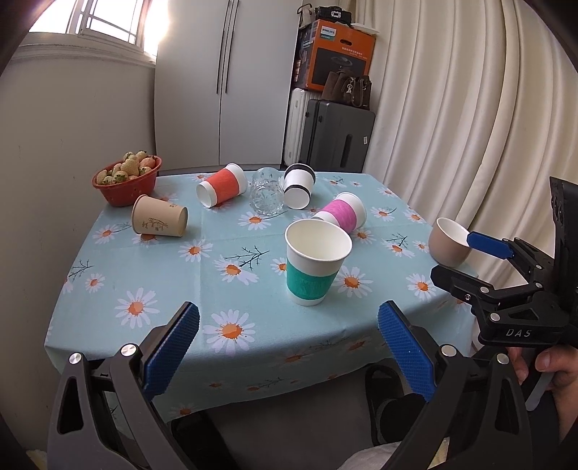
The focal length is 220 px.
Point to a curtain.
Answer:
(470, 109)

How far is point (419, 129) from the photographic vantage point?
37.41 inches

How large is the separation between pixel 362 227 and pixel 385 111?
110.2 cm

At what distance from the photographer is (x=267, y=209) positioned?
434mm

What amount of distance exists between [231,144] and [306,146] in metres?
0.59

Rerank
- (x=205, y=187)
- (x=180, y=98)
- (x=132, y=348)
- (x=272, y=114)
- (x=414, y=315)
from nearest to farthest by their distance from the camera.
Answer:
(x=132, y=348)
(x=414, y=315)
(x=205, y=187)
(x=180, y=98)
(x=272, y=114)

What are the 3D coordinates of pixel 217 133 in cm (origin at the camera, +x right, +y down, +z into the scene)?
(-54.3, -81.0, 147.3)

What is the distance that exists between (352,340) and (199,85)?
5.588 feet

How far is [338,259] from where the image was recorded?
22.5cm

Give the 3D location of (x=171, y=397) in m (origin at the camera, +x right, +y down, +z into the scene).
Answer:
(-0.180, 0.235, 0.243)

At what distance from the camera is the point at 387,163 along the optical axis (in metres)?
1.23

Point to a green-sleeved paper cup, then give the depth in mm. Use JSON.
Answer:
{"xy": [315, 261], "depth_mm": 222}

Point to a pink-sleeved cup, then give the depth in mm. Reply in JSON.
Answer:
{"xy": [343, 214], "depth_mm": 368}

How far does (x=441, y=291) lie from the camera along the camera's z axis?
32.2cm

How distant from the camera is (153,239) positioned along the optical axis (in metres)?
0.34

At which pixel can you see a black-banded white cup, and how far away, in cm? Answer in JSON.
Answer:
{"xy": [298, 185], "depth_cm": 44.4}

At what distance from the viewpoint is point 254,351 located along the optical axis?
0.736ft

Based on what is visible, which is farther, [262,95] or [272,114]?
[272,114]

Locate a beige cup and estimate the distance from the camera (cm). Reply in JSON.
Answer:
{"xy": [448, 241], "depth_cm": 34.1}

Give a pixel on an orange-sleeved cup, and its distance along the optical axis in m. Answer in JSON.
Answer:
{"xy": [222, 184], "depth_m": 0.424}

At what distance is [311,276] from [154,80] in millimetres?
1786

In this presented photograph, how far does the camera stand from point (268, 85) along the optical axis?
1337 mm

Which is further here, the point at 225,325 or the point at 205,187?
the point at 205,187
